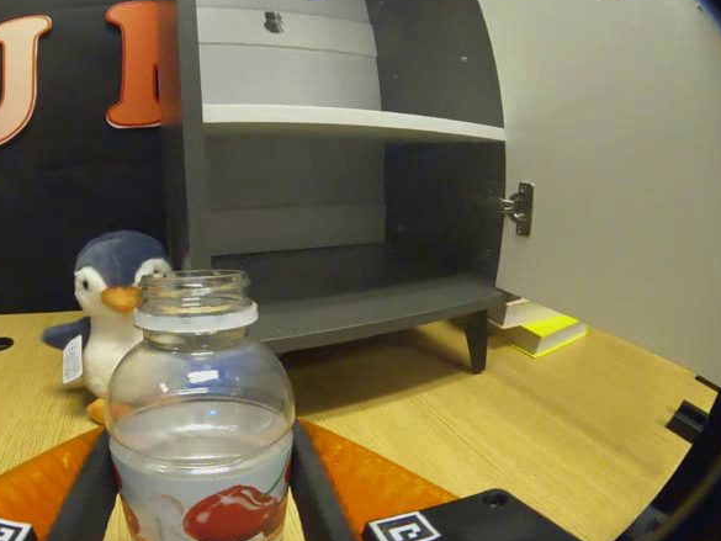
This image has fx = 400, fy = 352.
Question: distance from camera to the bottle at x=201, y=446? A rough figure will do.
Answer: 96mm.

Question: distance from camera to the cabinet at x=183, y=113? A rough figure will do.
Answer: 241mm.

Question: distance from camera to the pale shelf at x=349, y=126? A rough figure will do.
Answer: 320mm.

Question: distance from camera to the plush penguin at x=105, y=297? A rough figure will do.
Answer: 304mm.

